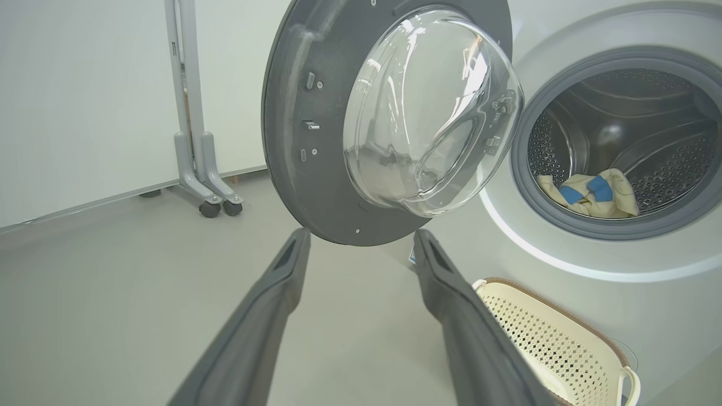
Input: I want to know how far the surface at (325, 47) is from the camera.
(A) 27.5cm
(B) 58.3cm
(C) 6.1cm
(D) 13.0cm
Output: (A) 27.5cm
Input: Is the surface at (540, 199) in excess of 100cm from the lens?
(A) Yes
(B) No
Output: (B) No
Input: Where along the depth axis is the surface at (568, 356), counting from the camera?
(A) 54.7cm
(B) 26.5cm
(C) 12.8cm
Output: (A) 54.7cm
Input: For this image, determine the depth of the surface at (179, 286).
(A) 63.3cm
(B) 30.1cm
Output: (A) 63.3cm
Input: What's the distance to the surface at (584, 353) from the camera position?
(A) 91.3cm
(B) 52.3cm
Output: (B) 52.3cm
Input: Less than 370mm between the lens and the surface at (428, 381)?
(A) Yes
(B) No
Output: (B) No
